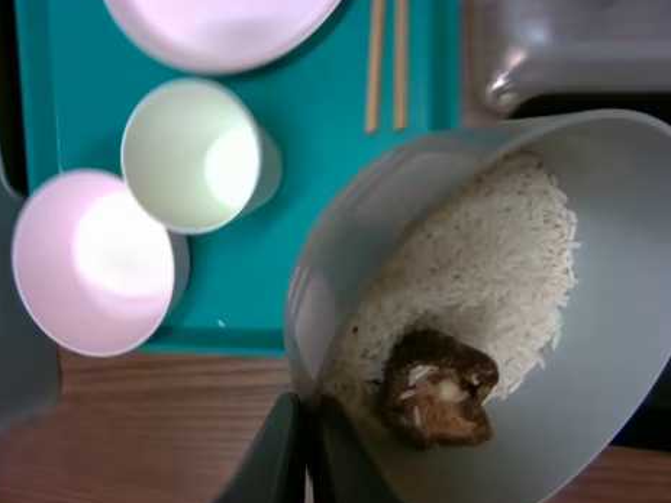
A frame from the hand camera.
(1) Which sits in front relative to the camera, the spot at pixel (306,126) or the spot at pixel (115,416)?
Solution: spot at pixel (306,126)
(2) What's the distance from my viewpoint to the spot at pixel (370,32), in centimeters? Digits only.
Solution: 29.7
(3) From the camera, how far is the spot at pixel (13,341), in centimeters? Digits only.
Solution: 32.4
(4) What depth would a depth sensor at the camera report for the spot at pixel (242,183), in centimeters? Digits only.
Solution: 30.6
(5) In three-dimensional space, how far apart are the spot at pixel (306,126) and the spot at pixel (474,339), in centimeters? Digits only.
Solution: 20.5
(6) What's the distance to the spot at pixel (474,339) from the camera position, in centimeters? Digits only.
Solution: 14.8
